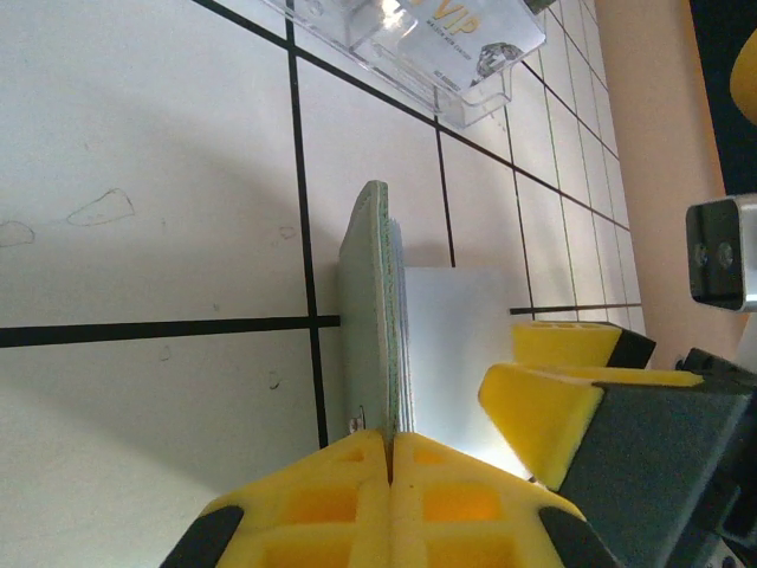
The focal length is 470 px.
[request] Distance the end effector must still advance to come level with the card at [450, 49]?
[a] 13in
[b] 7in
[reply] b
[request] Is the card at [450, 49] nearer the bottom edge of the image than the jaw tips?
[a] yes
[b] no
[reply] b
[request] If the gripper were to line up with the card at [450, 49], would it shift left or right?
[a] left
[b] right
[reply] b
